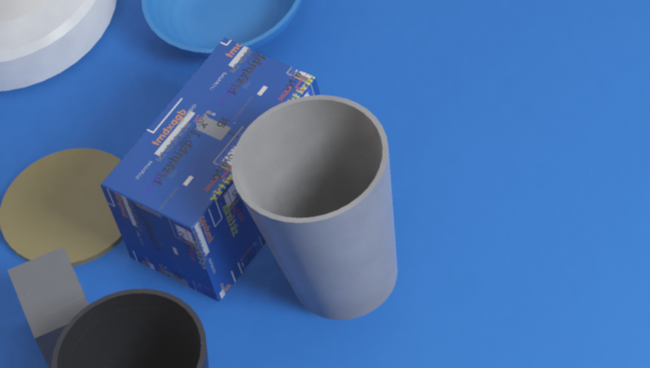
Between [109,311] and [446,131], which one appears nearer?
[109,311]

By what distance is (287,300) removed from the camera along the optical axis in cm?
145.1

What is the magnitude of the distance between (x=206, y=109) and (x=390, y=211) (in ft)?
0.43

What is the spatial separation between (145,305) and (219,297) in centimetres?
8.3

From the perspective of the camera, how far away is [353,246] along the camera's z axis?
137.1 centimetres

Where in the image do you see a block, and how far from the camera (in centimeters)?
(48, 297), 142.1 centimeters

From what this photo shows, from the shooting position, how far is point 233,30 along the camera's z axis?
1.57 m

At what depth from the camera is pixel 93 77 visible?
5.175ft

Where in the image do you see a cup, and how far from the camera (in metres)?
[318,179], 1.433 metres

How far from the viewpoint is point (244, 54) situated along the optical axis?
1469 mm

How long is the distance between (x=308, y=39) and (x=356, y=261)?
0.22 meters

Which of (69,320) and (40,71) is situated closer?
(69,320)

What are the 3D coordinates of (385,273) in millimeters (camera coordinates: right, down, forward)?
(33, 50, 1418)

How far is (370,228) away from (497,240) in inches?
4.29

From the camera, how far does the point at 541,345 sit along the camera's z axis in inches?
55.20

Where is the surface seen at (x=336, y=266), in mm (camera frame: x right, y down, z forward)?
(6, 45, 1382)

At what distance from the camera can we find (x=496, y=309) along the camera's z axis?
142.2 cm

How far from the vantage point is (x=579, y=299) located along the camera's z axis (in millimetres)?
1416
